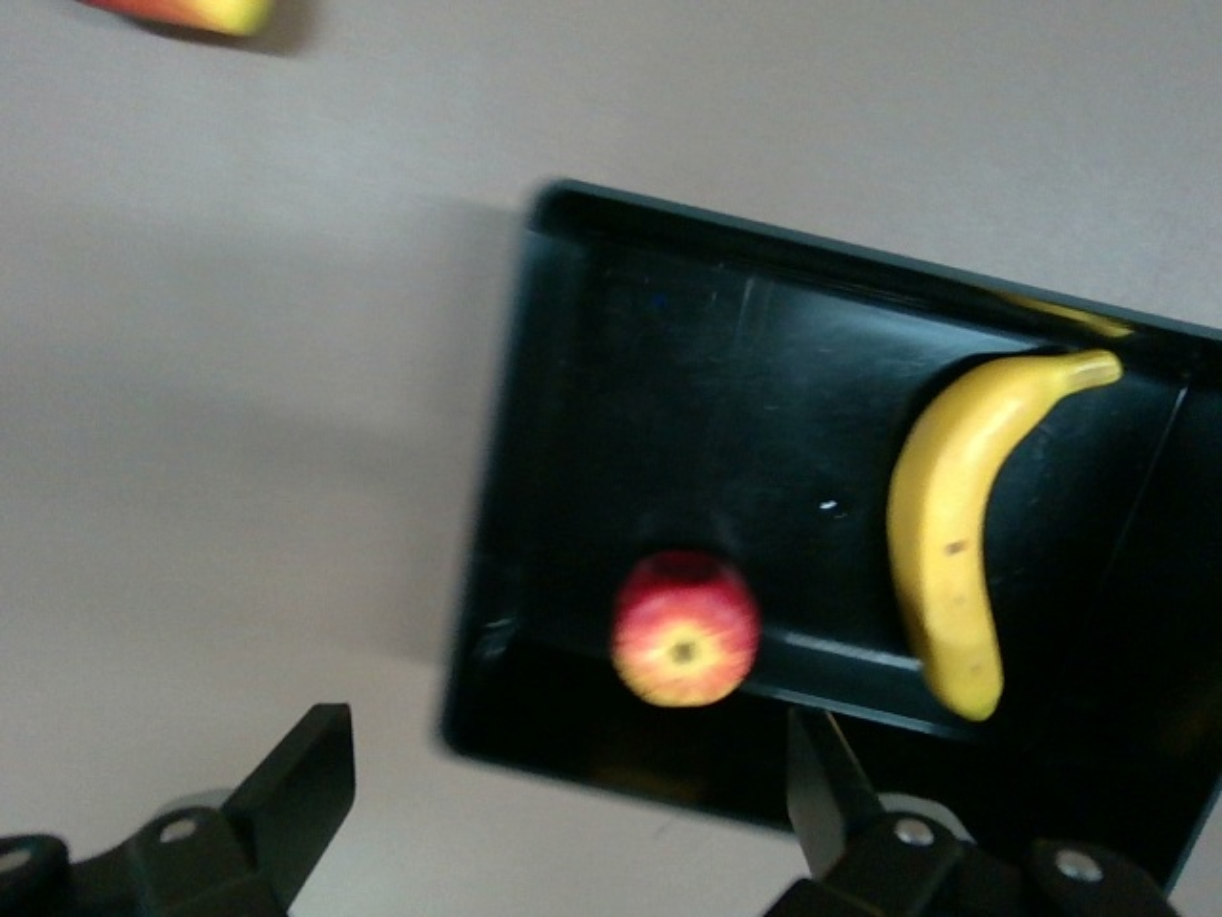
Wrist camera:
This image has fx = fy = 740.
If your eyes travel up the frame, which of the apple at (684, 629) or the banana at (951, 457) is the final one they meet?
The banana

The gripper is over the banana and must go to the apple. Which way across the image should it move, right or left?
Left

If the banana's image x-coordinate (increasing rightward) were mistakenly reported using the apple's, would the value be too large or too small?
Too small

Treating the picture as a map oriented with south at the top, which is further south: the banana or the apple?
The banana

